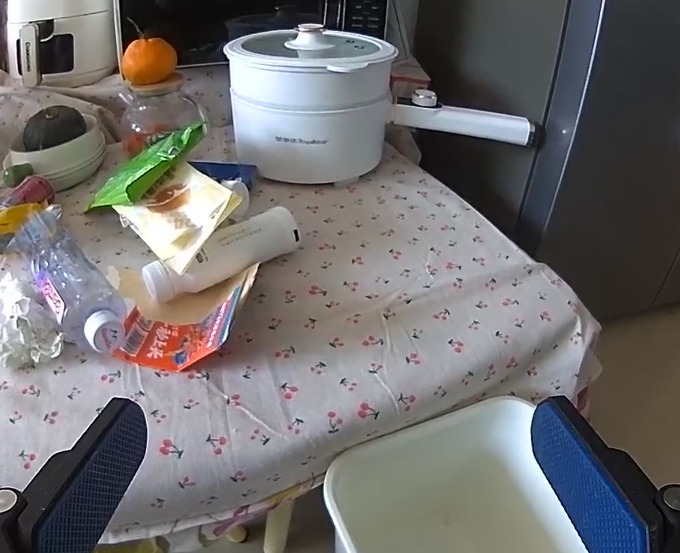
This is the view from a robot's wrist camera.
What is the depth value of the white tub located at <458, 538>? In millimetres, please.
518 mm.
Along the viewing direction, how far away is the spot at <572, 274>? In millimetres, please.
718 mm.
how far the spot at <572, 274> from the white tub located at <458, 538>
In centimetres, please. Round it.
46 cm.
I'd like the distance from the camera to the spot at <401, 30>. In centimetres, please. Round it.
77 cm.
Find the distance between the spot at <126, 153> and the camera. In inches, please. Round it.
27 in.
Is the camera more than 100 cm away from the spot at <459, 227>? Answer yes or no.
No.
